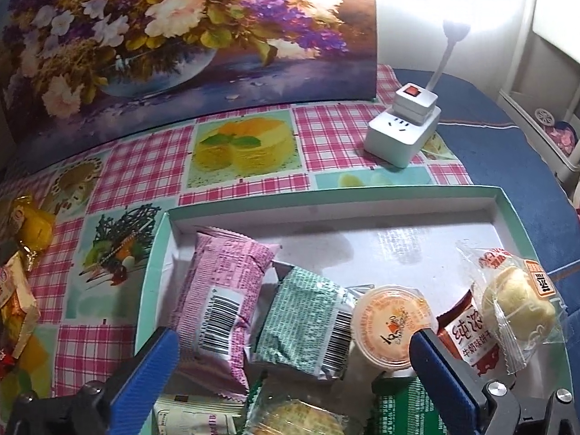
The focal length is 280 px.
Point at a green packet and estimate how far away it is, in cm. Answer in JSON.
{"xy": [305, 334], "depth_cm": 14.9}
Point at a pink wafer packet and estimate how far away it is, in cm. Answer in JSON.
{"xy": [220, 291], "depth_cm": 15.4}
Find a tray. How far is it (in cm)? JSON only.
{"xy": [391, 233], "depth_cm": 21.1}
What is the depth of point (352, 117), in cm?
30.3
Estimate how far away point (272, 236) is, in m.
0.22
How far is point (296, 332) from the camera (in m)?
0.15
